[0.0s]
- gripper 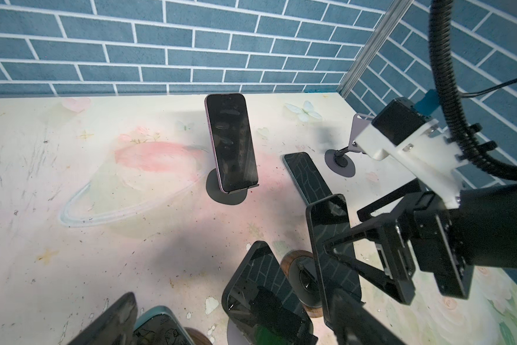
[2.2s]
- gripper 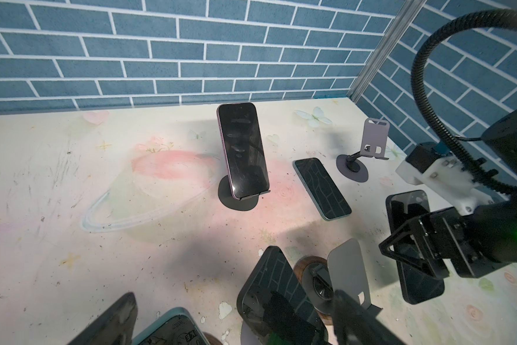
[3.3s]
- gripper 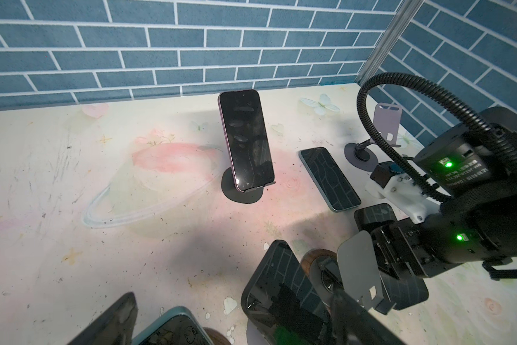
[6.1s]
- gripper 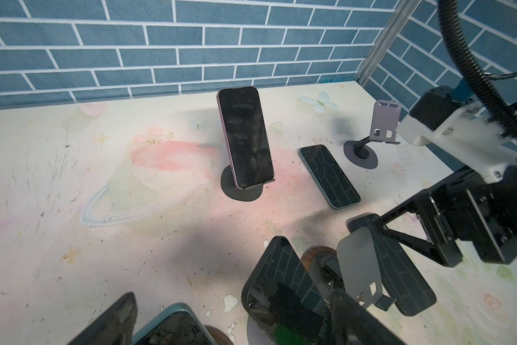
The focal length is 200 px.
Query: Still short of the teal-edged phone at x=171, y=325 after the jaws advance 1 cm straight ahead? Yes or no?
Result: Yes
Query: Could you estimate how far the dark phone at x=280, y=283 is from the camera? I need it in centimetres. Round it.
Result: Around 18 cm
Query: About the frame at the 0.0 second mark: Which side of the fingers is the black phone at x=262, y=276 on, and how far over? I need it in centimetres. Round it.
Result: 3 cm right
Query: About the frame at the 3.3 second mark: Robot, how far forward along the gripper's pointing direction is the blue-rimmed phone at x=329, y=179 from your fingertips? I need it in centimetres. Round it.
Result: Around 31 cm
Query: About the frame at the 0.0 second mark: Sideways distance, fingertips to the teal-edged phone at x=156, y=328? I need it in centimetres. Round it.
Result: 5 cm left
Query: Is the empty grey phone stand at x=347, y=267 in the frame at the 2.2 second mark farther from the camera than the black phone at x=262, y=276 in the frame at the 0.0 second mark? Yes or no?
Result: Yes
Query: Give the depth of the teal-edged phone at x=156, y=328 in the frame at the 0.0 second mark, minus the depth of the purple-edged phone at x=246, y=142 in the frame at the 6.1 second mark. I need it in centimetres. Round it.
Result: -17 cm
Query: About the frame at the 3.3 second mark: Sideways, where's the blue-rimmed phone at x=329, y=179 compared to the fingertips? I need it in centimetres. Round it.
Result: 21 cm right
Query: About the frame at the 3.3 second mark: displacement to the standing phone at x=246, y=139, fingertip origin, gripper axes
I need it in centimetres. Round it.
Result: 3 cm right, 1 cm up, 25 cm forward
